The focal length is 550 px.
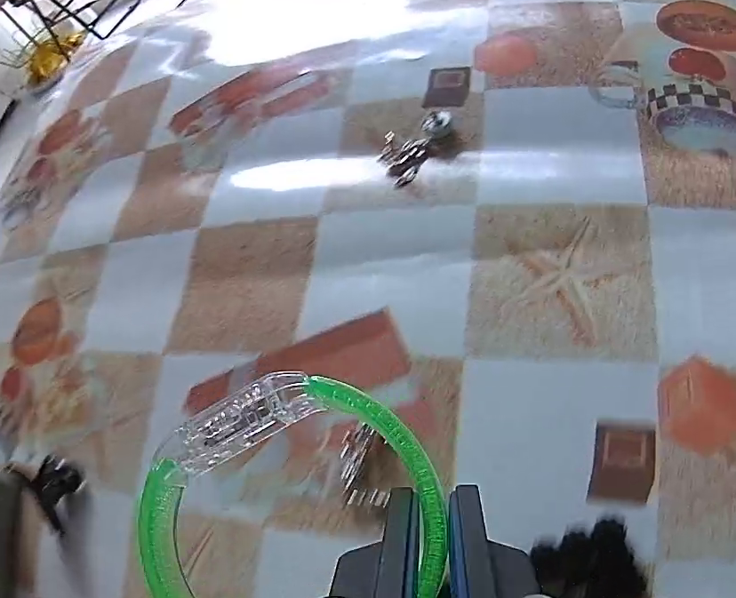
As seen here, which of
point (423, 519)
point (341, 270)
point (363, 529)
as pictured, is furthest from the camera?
point (341, 270)

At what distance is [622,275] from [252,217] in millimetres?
160

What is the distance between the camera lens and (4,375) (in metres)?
0.277

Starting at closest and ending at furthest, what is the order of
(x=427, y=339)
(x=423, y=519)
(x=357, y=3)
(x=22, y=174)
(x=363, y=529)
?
(x=423, y=519) < (x=363, y=529) < (x=427, y=339) < (x=357, y=3) < (x=22, y=174)

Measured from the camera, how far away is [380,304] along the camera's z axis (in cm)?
20.3

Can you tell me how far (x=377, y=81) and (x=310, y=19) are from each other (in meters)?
0.084

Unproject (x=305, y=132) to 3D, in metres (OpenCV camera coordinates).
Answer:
(-0.031, -0.081, 0.258)

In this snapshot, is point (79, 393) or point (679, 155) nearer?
point (679, 155)

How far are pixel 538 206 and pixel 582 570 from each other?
130 mm

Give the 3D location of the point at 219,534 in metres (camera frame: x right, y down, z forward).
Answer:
(-0.057, 0.085, 0.185)

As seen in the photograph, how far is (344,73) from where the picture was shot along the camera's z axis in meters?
0.266

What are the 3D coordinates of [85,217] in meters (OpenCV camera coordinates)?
(-0.173, -0.054, 0.302)

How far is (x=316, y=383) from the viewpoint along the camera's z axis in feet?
0.432

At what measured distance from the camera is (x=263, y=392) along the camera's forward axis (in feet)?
0.437

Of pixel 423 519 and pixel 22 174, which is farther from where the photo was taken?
pixel 22 174

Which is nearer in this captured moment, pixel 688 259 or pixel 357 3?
pixel 688 259

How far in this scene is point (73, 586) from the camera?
199 millimetres

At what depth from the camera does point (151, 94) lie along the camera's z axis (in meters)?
0.330

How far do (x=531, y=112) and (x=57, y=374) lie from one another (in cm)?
26.3

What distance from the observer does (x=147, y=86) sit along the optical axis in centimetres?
33.7

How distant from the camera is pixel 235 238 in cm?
24.5

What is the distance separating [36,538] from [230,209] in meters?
0.191

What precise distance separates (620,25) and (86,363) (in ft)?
1.011
